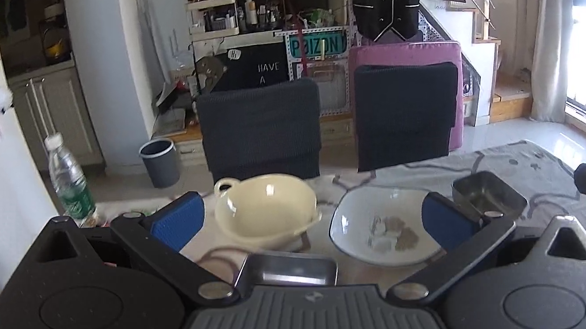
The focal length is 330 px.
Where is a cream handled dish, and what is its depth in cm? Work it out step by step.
Location: (265, 211)
Edges: (214, 216), (316, 207)
Apparent size = √((316 − 214)² + (216 − 207)²) = 102 px
Actual size ≈ 18.0 cm
Depth = focal length × actual size / apparent size = 330 × 18.0 / 102 = 58.2 cm
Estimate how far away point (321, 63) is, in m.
2.120
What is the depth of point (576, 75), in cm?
229.9
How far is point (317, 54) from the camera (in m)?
2.127
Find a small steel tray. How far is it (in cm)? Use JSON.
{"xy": [481, 193], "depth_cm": 59.7}
